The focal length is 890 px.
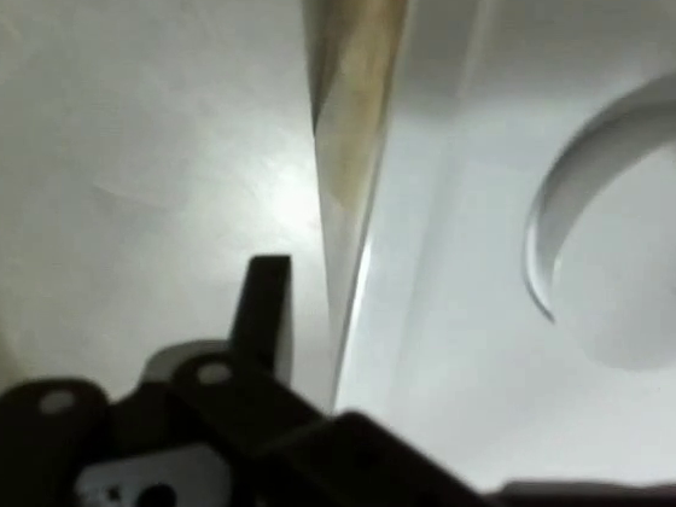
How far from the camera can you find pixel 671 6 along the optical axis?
13.5 centimetres

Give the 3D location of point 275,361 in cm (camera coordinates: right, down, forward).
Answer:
(-0.9, 1.6, 13.0)

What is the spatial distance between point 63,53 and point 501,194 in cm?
19.6

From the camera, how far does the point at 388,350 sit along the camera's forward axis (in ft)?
0.548

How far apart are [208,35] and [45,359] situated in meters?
0.150

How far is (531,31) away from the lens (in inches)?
5.32

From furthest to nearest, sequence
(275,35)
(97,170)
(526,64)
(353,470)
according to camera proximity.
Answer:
1. (97,170)
2. (275,35)
3. (526,64)
4. (353,470)

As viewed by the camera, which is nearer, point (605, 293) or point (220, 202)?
point (605, 293)

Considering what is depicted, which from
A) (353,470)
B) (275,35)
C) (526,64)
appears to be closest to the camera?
(353,470)

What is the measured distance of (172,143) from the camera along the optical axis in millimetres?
313

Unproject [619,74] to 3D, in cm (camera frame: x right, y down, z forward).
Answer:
(4.5, -2.9, 13.9)

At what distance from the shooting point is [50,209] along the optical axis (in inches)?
12.78

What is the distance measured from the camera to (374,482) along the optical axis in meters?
0.090

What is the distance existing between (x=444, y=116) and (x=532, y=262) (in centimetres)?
3.2

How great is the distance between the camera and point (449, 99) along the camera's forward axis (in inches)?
5.54

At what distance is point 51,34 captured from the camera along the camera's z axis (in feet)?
0.954

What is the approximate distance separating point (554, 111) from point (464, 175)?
1.8 cm

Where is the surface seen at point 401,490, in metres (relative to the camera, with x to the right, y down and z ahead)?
(0.006, 0.023, 0.089)

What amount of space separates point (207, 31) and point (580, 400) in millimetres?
181

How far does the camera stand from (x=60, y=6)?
0.939 ft

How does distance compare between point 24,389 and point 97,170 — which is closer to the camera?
point 24,389

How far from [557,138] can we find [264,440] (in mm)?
73
